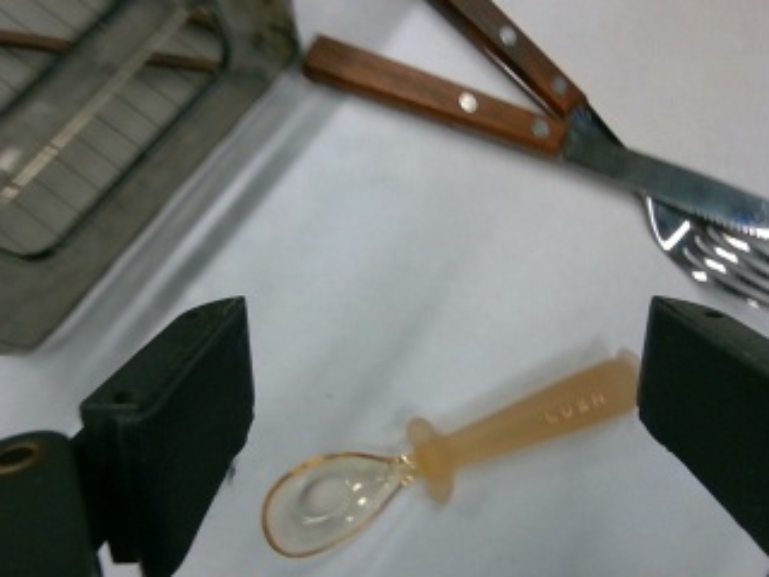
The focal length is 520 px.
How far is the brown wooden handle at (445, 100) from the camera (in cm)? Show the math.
True span ≈ 9.5 cm
Edge pixels: (309, 55), (560, 138)
Span in the image = √((560 − 309)² + (138 − 55)²) = 264 px
Distance from the camera = focal length × true span ÷ span in the image = 520 × 9.5 ÷ 264 = 18.7 cm
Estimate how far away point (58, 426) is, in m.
0.169
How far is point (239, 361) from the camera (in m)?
0.092
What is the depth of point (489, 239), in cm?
18.9
